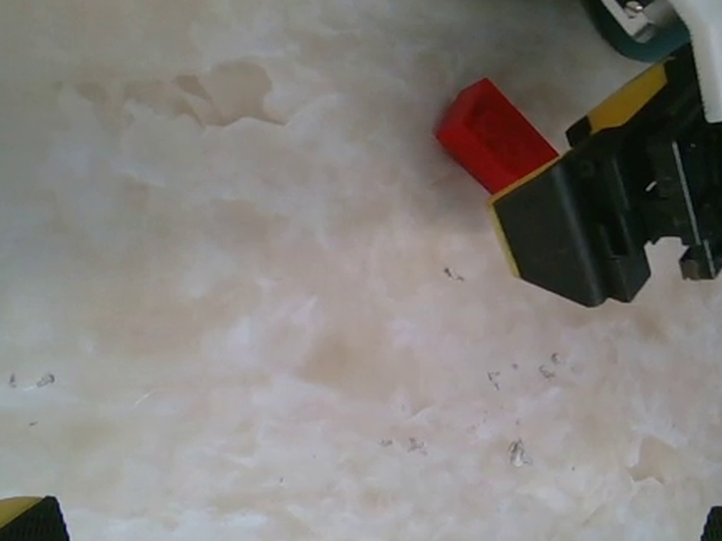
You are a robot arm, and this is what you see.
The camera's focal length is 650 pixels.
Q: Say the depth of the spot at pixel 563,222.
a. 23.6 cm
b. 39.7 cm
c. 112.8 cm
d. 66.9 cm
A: a
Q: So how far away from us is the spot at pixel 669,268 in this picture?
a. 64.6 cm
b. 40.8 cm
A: b
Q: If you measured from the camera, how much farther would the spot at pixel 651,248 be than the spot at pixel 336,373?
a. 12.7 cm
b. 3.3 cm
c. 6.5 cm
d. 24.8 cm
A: a
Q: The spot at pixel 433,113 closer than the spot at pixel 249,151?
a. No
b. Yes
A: a
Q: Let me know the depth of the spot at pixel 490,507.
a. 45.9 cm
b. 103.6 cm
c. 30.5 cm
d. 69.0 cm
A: c
